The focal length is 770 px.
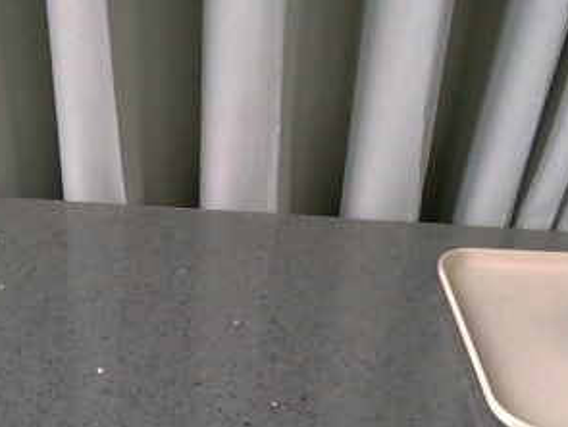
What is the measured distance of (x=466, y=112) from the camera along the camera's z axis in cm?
70.5

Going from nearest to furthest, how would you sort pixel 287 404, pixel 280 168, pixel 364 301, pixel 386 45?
1. pixel 287 404
2. pixel 364 301
3. pixel 386 45
4. pixel 280 168

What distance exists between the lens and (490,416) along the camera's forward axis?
0.474 m

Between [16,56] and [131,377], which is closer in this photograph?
[131,377]

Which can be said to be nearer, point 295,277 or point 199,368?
point 199,368

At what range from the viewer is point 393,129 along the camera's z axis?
0.677 meters

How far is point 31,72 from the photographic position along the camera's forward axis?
68.0 centimetres

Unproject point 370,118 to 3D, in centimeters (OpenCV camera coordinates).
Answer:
(7.2, -8.0, 68.1)

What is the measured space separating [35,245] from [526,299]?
39.4cm

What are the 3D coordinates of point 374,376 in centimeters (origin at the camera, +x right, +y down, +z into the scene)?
(5.8, 10.6, 50.1)

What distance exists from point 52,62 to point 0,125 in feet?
0.312

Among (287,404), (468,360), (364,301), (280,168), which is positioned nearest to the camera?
(287,404)

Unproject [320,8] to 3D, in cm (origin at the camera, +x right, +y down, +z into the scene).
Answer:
(2.8, -16.5, 65.0)

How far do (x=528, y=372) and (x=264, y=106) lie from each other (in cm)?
29.8

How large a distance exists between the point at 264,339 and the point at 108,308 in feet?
0.384

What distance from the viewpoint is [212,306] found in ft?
1.840

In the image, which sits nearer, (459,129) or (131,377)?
(131,377)

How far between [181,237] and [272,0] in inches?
8.04

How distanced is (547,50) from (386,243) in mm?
195

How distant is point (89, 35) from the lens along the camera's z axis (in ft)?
2.019

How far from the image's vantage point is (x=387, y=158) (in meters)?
0.692

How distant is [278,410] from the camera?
460 millimetres

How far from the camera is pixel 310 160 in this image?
72.0 centimetres
